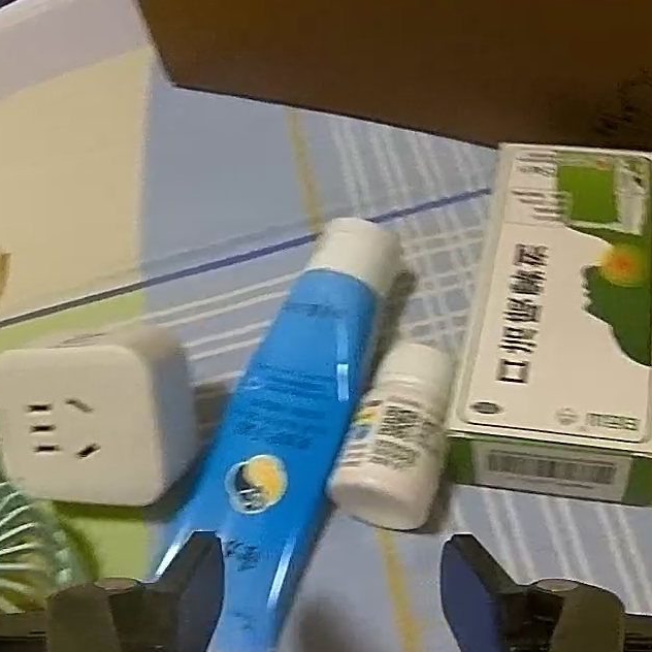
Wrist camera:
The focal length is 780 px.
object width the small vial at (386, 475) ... 2.5 centimetres
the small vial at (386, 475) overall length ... 5.1 centimetres
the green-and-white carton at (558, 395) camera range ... 19.1 centimetres
